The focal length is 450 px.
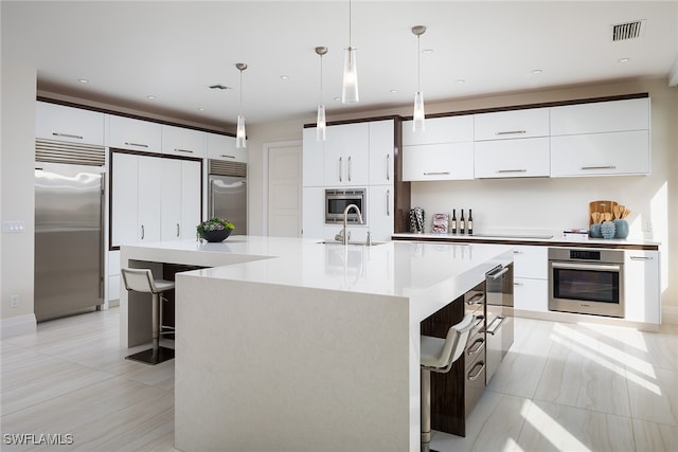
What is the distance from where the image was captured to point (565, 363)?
335 cm

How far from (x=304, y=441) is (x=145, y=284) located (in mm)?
1919

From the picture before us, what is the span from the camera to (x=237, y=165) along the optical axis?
6.91 meters

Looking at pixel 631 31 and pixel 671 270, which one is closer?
pixel 631 31

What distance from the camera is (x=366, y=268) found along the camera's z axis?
2217 mm

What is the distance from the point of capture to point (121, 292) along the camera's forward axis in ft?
12.1

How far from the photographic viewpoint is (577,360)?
3418 mm

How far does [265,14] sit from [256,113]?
317cm

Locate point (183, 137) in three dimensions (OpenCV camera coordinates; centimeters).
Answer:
(-207, -119, 600)

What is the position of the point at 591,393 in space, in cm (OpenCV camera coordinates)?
(157, 104, 280)

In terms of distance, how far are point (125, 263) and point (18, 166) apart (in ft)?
5.26

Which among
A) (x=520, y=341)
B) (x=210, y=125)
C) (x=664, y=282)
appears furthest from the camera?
(x=210, y=125)

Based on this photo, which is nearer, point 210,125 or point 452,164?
point 452,164

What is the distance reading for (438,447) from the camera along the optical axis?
2.16 m

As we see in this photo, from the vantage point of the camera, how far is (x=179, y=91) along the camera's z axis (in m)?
5.11

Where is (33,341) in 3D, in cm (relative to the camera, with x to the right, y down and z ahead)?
(-265, 100, 391)

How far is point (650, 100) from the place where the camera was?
458 cm

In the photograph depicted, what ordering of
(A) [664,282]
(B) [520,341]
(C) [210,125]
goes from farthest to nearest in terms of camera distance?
(C) [210,125], (A) [664,282], (B) [520,341]

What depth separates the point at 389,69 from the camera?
429 centimetres

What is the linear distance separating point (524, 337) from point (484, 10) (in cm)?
273

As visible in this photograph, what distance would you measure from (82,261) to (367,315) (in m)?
4.26

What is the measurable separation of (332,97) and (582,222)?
10.4 ft
